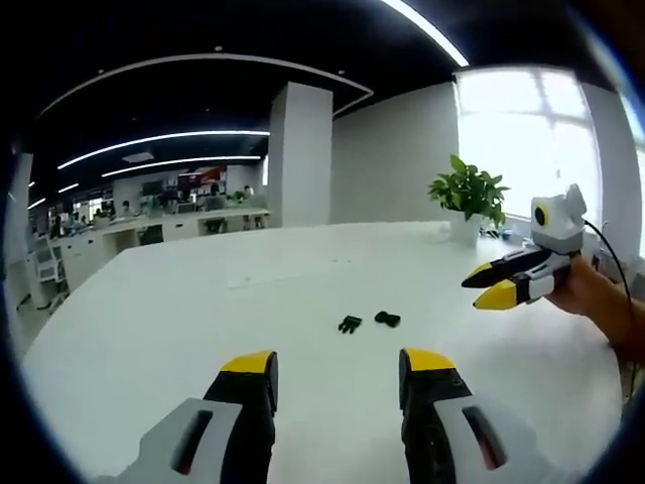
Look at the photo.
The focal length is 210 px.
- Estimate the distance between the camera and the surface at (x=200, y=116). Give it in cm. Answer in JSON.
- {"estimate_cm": 259.0}
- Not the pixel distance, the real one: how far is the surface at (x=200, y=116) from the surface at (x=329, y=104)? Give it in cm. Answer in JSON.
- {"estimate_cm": 231.6}
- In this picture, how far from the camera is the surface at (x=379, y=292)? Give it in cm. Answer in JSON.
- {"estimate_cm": 34.0}
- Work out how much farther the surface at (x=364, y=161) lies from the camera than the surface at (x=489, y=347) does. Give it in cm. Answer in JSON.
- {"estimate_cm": 277.1}
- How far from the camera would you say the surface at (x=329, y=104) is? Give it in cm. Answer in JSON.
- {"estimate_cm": 222.5}
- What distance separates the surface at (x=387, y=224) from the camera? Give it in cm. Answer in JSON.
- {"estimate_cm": 115.9}
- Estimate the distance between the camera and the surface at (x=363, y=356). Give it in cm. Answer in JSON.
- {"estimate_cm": 19.6}
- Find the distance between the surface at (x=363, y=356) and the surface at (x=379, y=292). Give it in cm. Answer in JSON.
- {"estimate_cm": 15.6}
